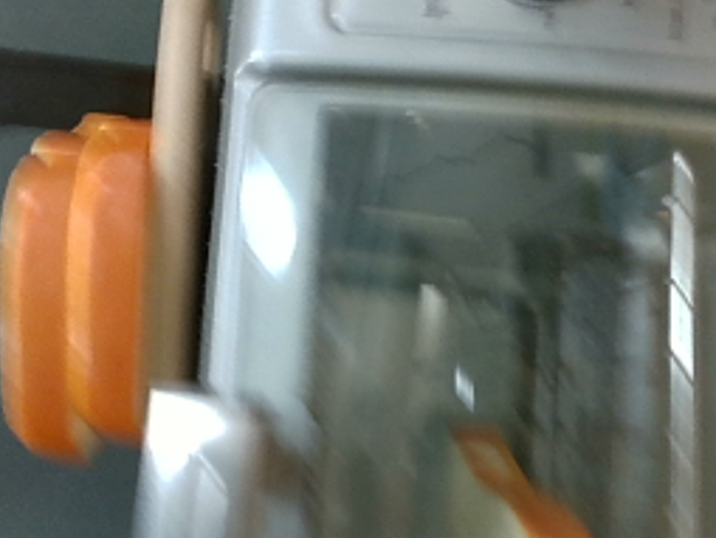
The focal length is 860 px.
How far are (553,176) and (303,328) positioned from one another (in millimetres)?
78

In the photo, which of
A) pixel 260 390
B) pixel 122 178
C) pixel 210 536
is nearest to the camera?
pixel 210 536

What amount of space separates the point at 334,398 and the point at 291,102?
0.079 meters

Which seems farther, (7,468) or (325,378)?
(7,468)

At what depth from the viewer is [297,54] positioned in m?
0.220

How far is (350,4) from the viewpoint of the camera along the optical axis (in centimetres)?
22.0

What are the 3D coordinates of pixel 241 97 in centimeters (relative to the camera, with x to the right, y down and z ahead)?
(-3.0, -4.4, 22.6)

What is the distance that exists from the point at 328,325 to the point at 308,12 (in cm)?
8.0

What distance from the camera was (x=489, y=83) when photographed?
21.7cm

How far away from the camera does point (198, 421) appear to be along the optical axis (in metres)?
0.162

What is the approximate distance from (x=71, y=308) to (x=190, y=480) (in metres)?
0.120

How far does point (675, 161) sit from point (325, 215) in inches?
3.59

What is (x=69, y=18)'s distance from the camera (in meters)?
0.464

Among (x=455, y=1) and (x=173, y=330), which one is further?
(x=173, y=330)

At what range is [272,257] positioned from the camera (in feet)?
0.715

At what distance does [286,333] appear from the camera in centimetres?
21.5

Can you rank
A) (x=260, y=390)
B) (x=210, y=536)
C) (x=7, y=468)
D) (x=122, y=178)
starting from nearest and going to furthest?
(x=210, y=536) → (x=260, y=390) → (x=122, y=178) → (x=7, y=468)

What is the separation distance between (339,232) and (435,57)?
5.0 cm

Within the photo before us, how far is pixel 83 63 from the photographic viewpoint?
373 millimetres

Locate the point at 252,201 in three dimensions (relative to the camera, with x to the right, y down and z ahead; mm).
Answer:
(-27, -17, 220)

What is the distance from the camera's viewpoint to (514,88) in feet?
0.712

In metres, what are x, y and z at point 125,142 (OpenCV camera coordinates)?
(-0.073, -0.040, 0.274)

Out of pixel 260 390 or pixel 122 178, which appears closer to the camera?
pixel 260 390
